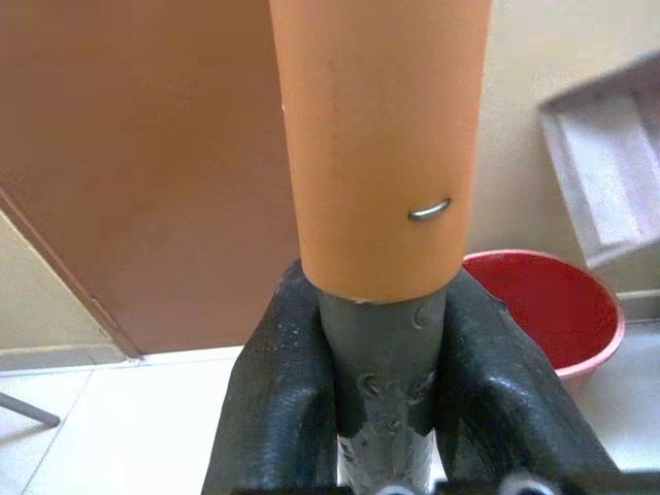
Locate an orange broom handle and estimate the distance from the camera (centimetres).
376,144, 5.5 centimetres
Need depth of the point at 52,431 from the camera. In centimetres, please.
The depth of the point at 52,431 is 99.2 centimetres.
